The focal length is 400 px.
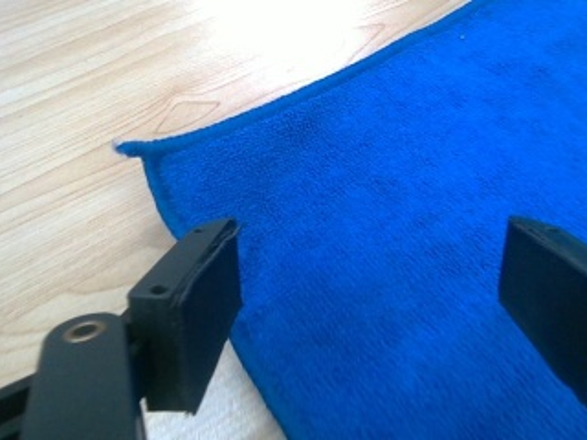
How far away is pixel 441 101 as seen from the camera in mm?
173

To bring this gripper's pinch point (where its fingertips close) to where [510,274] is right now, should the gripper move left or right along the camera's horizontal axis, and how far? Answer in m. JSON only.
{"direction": "right", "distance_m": 0.033}

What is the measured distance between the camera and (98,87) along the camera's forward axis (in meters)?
0.199

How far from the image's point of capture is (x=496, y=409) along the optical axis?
0.110 meters

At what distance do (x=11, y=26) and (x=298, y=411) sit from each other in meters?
0.249

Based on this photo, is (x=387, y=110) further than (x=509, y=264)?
Yes

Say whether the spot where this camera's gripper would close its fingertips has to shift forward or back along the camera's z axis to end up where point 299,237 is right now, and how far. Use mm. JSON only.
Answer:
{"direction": "forward", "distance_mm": 32}

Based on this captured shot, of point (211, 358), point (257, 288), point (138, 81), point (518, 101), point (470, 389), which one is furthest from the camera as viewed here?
point (138, 81)

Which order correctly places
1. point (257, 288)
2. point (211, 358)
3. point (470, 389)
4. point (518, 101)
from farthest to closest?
1. point (518, 101)
2. point (257, 288)
3. point (470, 389)
4. point (211, 358)

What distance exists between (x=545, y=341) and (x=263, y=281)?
86 millimetres

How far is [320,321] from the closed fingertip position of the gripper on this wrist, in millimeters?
32

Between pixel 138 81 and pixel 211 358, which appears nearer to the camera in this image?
pixel 211 358

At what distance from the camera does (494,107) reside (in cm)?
16.9

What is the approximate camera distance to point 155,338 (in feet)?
0.222

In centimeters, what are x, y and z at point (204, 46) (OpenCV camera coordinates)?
(-4.5, -8.9, 20.9)

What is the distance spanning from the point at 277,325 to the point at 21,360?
81mm

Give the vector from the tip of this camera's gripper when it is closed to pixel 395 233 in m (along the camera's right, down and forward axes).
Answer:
(0.017, -0.002, 0.030)

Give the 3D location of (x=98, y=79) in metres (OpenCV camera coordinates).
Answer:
(-0.094, -0.068, 0.201)

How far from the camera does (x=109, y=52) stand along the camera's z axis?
212mm

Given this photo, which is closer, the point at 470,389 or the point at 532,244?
the point at 532,244

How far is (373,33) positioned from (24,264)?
0.187m

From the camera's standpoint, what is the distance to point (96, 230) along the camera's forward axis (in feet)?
0.512

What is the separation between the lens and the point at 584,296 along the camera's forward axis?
2.65 inches

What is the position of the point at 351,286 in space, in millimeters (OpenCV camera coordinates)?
(20, 23, 133)

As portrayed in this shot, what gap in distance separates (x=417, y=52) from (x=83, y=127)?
15.9 centimetres

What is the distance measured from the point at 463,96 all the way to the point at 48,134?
185 mm

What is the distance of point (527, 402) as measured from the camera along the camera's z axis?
0.110 metres
